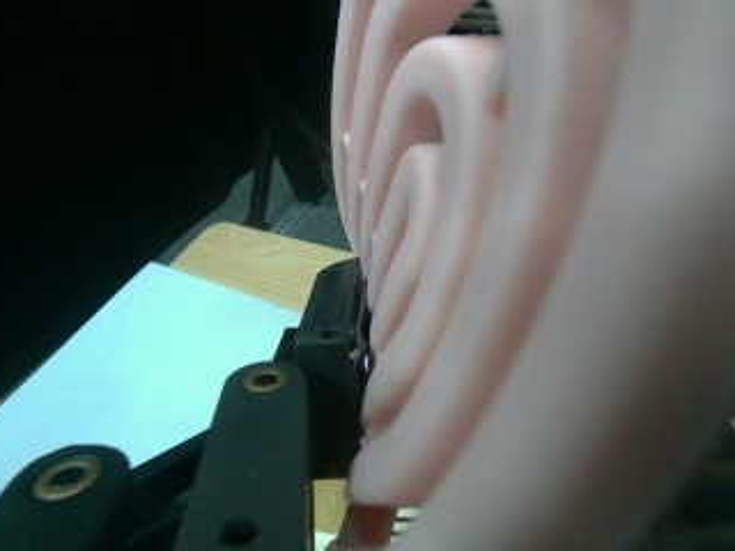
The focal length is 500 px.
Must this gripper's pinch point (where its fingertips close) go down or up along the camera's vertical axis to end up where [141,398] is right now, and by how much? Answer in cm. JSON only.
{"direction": "down", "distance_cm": 9.9}

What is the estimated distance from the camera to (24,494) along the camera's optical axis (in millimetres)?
61

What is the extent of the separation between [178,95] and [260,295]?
3.380 feet

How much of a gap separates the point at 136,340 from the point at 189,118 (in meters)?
1.043

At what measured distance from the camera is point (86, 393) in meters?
0.460

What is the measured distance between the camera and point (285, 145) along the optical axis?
153.7 cm

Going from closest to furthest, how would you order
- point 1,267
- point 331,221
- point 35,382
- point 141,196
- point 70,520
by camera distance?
point 70,520 < point 35,382 < point 1,267 < point 141,196 < point 331,221

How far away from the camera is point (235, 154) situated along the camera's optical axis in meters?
1.538

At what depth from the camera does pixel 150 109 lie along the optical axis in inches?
49.81

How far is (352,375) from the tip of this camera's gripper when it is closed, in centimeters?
2.7

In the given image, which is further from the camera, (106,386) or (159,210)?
(159,210)

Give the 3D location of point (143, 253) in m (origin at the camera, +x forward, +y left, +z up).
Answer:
(1.324, 0.589, 0.057)

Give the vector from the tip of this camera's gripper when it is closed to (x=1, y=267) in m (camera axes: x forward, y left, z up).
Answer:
(0.917, 0.761, 0.025)

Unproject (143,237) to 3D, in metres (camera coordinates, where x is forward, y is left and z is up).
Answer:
(1.312, 0.584, 0.099)

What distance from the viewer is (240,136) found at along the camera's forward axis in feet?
5.035

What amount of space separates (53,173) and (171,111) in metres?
0.351

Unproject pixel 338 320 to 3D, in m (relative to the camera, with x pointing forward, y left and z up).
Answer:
(0.098, 0.006, -0.009)

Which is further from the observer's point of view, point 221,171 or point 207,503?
point 221,171

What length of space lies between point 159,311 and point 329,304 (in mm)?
458

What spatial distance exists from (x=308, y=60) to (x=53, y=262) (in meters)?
0.850

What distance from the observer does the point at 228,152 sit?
151.3 centimetres

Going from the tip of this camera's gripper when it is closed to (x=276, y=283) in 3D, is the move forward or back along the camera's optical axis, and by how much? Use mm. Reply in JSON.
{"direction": "forward", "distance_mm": 409}

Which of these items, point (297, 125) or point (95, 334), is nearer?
point (95, 334)

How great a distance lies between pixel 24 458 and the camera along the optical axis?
1.401ft

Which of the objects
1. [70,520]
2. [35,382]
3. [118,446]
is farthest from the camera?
[35,382]

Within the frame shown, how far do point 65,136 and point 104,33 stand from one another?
0.850ft

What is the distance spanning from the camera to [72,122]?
3.644 ft
